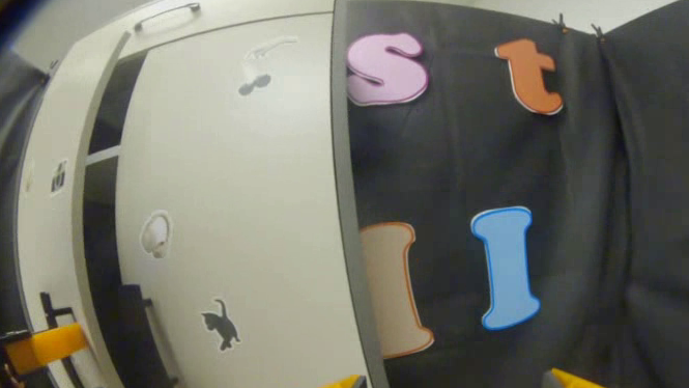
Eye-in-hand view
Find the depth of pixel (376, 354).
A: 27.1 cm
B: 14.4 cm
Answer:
A: 27.1 cm
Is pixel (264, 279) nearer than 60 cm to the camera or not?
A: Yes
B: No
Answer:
A: Yes
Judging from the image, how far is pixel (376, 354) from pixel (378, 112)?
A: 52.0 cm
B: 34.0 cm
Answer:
A: 52.0 cm
